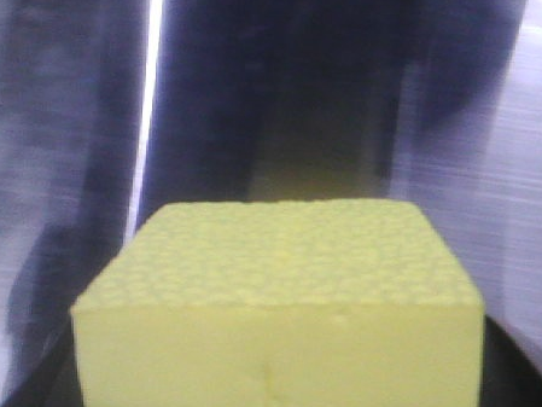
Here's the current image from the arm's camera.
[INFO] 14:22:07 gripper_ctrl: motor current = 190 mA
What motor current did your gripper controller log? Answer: 190 mA
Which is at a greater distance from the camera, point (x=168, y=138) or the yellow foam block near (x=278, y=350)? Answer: Point (x=168, y=138).
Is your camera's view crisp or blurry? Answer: Quite blurry
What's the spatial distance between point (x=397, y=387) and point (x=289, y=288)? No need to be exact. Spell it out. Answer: Nineteen millimetres.
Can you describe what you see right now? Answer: I see a pale yellow block with a slightly rough-looking top, in front of a dark, shiny surface with a bright streak of light on it.
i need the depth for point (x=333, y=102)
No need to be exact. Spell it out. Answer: One hundred eighty millimetres.
